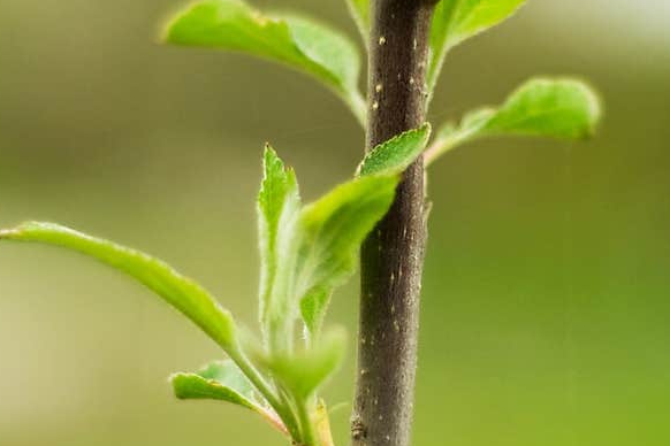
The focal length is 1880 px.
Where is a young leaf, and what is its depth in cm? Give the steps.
Location: (138, 270)
Endpoints: (5, 227), (233, 323)
Span in the image = √((233 − 5)² + (323 − 227)²) = 247 px
Actual span ≈ 3.3 cm
Depth = focal length × actual span ÷ span in the image = 1880 × 3.3 ÷ 247 = 25.1 cm
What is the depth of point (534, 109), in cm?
31.1
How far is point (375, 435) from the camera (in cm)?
27.5
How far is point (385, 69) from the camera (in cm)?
26.8
